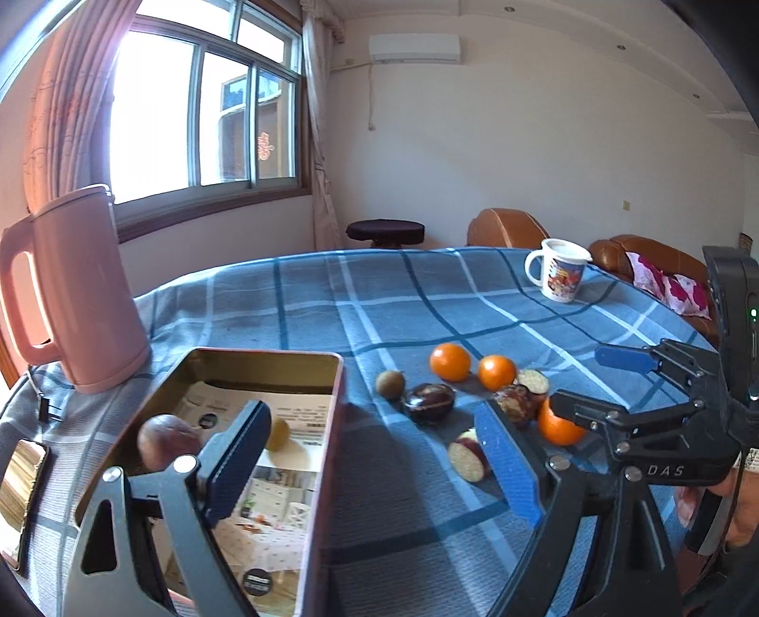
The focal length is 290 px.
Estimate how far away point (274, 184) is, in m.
1.816
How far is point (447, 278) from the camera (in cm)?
46.3
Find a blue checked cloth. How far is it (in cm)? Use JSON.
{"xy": [420, 540], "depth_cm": 13.4}
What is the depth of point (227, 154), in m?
1.336
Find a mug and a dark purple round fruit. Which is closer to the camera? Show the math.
Mug: at (565, 260), depth ≈ 40.7 cm
Dark purple round fruit: at (428, 403), depth ≈ 20.9 cm
Comparison: 20.9 < 40.7
Closer: dark purple round fruit
